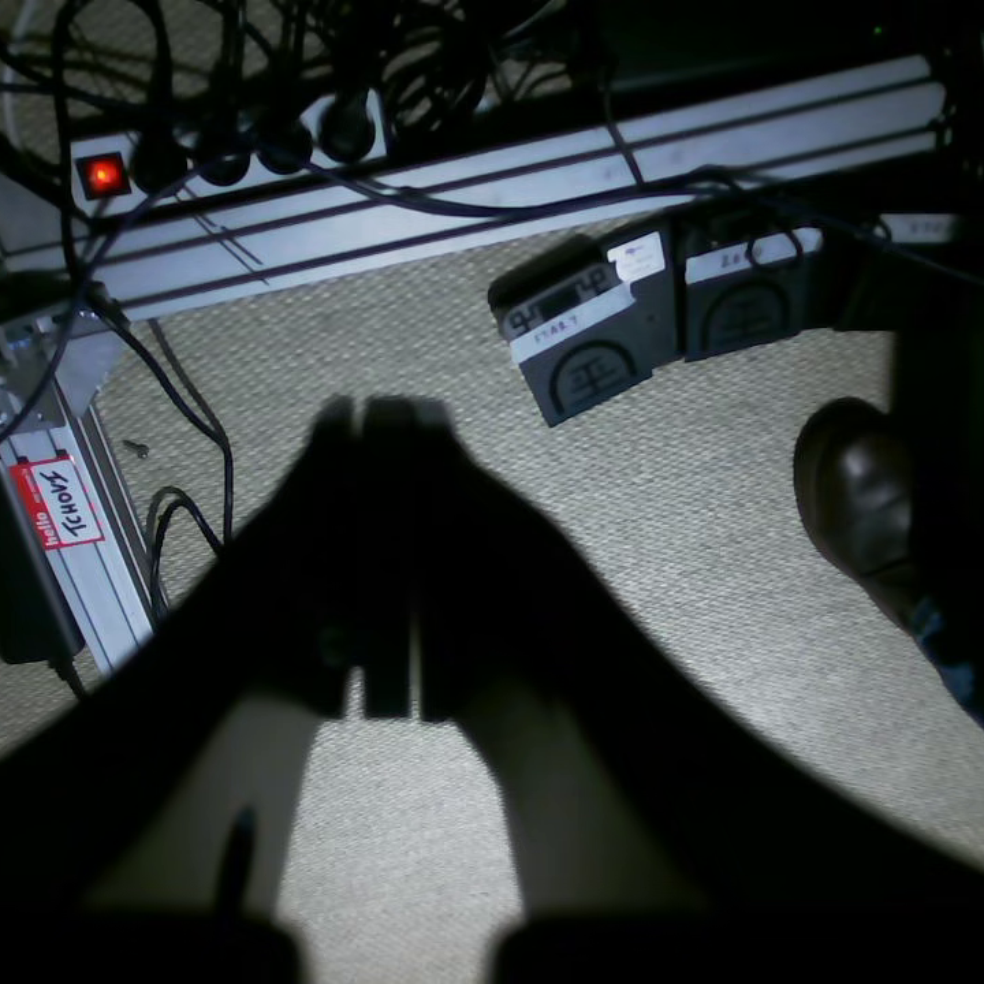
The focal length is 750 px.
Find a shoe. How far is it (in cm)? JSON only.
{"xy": [853, 455], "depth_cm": 63.4}
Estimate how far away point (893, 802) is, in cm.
93.2
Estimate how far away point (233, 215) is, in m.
0.506
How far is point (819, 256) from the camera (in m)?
0.557
